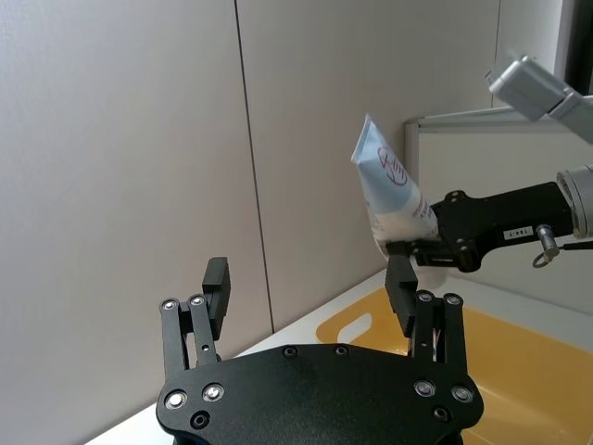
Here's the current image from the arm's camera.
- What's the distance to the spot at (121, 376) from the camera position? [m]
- 0.510 metres
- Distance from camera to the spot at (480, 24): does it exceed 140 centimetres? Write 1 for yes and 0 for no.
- 0
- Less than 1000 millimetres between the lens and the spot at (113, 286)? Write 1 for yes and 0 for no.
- 1
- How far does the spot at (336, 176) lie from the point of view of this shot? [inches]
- 29.0 inches
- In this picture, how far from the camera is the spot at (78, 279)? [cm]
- 44.4 centimetres
